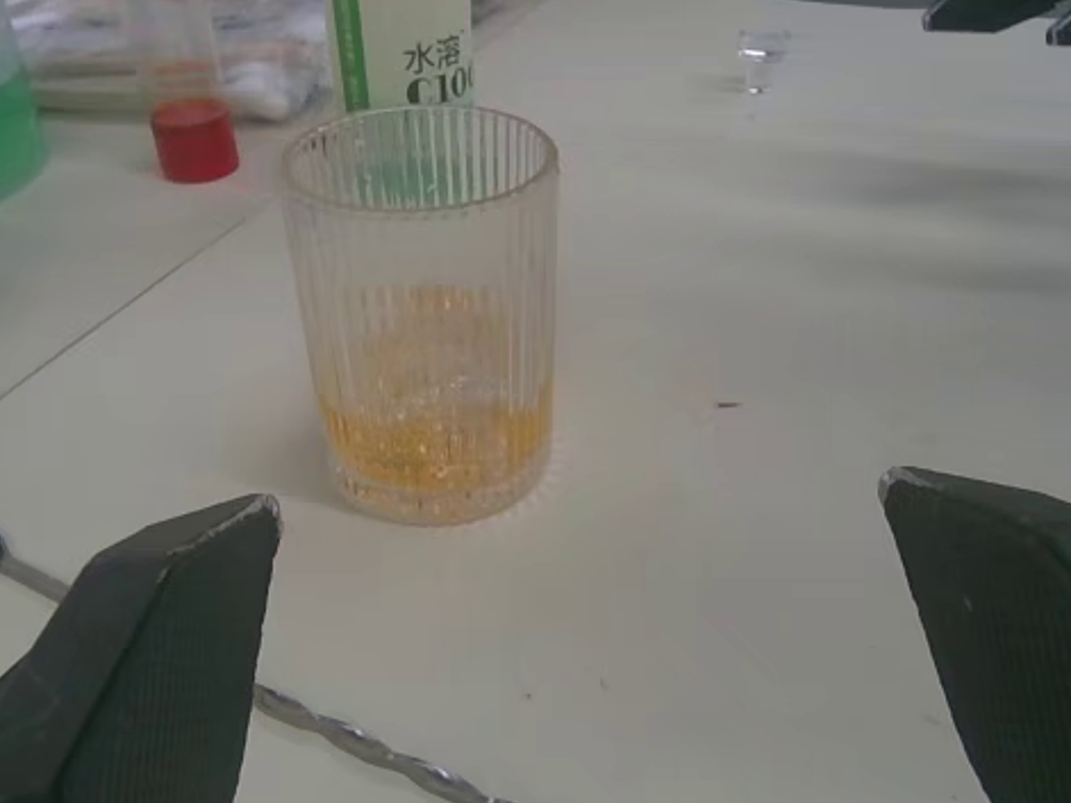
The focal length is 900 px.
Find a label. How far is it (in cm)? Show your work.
Location: (401, 44)
Edges: (331, 37), (469, 26)
Apparent size = √((469 − 331)² + (37 − 26)²) = 138 px
Actual size ≈ 5.7 cm
Depth = focal length × actual size / apparent size = 900 × 5.7 / 138 = 37.2 cm
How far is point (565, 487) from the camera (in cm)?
26.2
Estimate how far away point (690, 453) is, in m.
0.271
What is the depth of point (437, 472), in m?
0.242
